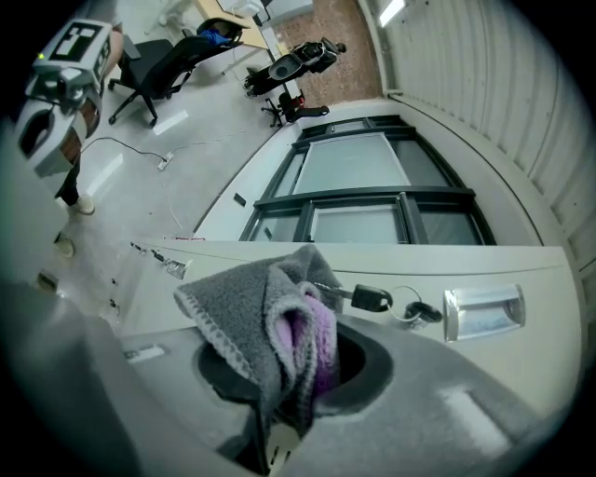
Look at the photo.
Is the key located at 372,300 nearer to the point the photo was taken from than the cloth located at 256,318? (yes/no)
no
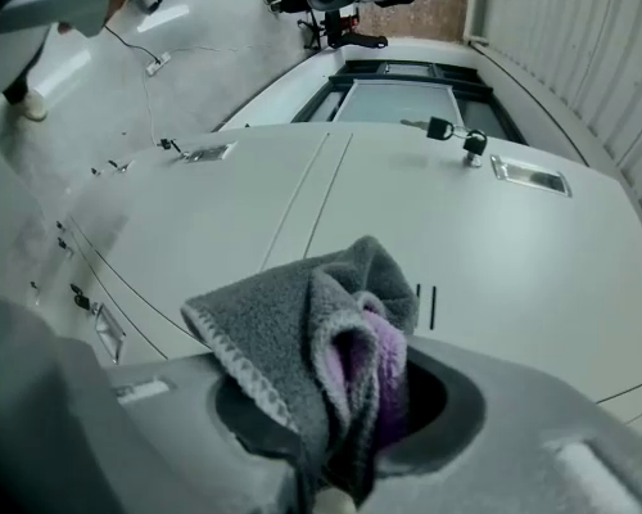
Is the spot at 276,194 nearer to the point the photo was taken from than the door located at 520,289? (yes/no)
no
